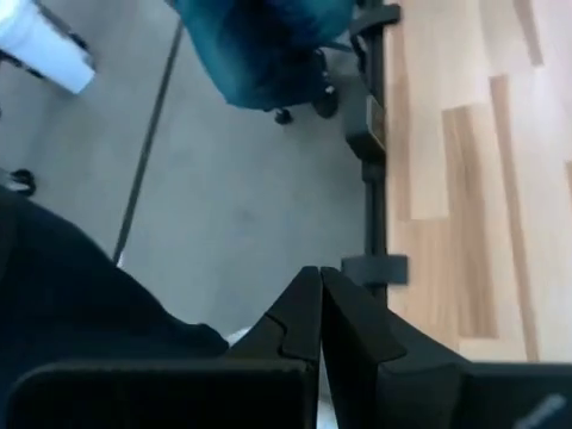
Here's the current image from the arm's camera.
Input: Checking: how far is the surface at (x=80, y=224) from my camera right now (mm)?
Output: It's about 2195 mm away.
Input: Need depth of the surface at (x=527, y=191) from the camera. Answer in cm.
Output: About 31.3 cm from the camera.
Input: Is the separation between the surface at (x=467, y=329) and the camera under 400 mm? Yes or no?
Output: yes
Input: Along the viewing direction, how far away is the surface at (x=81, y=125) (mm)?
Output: That's 2631 mm.
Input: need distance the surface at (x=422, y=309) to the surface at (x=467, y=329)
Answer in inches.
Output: ~1.4 in
